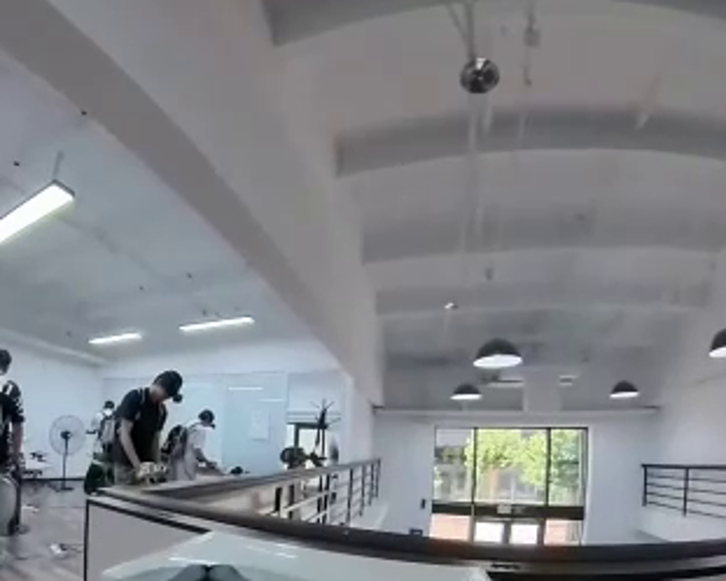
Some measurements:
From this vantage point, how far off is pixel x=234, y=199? It's roughly 141.7 cm from the lens.
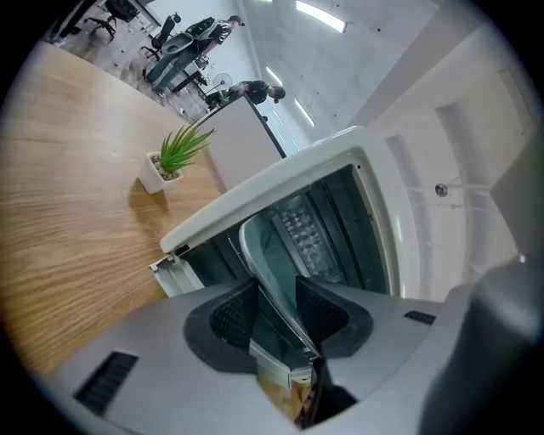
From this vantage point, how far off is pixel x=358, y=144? It's roughly 8.8 cm from the lens.
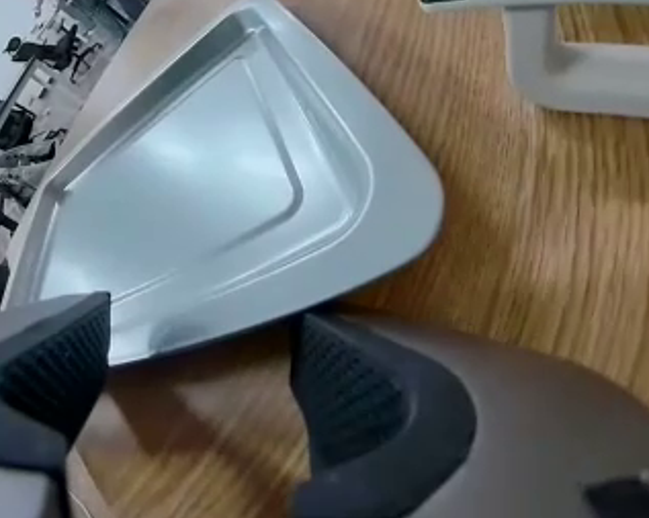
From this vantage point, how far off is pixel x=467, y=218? It's roughly 10.9 cm from the lens.
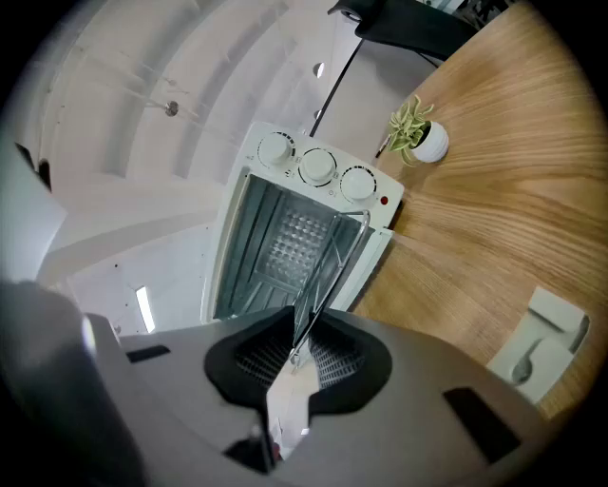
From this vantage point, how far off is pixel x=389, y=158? It's roughly 31.7 cm from the lens.
